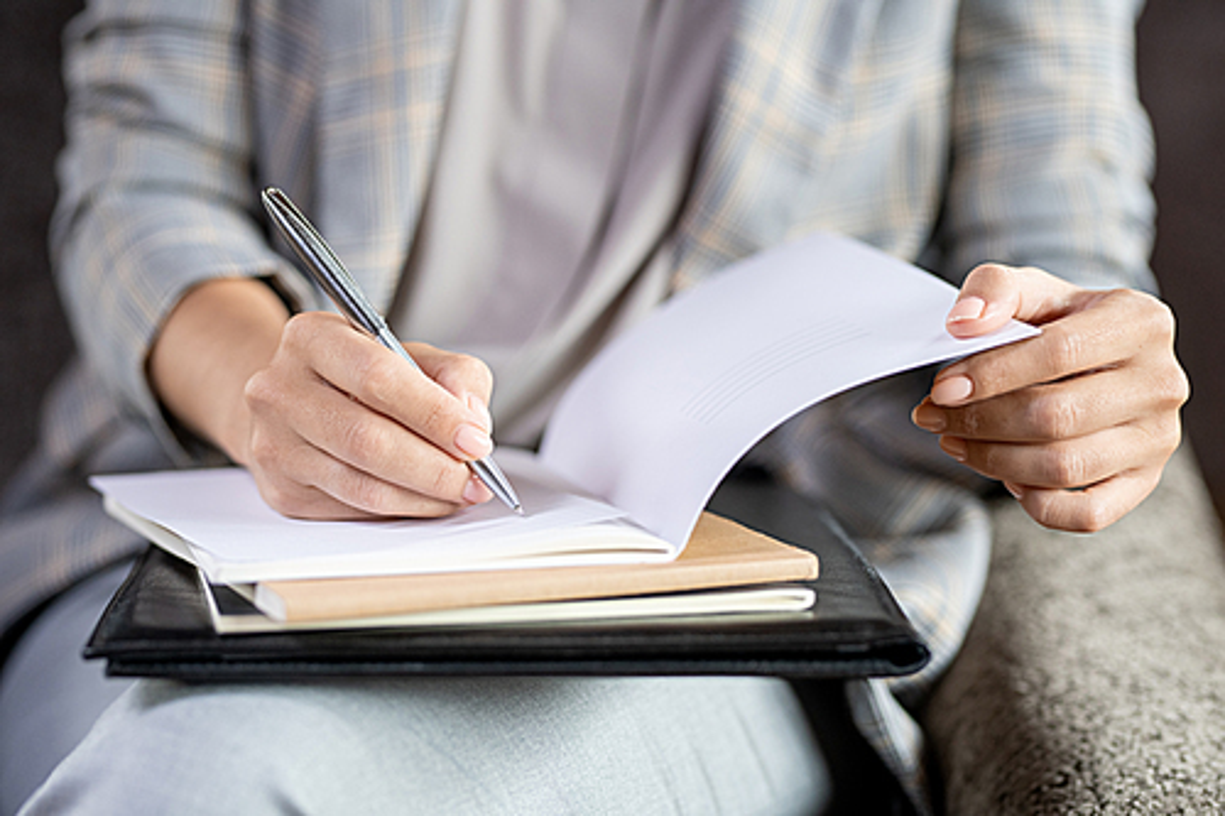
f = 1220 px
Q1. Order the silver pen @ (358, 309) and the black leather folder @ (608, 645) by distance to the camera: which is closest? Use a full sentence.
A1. Depth-wise, of the silver pen @ (358, 309) and the black leather folder @ (608, 645), the nearer is the black leather folder.

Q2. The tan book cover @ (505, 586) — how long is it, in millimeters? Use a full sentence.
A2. The physical length of the tan book cover @ (505, 586) comes to roughly 179 millimeters.

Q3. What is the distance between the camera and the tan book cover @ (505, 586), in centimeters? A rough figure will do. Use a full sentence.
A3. In camera coordinates, the tan book cover @ (505, 586) has a depth of 39 centimeters.

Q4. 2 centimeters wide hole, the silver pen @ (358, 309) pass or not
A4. Yes

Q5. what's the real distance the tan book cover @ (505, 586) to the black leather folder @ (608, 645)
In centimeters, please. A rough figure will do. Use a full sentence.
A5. The vector from the tan book cover @ (505, 586) to the black leather folder @ (608, 645) has a length of 4 centimeters.

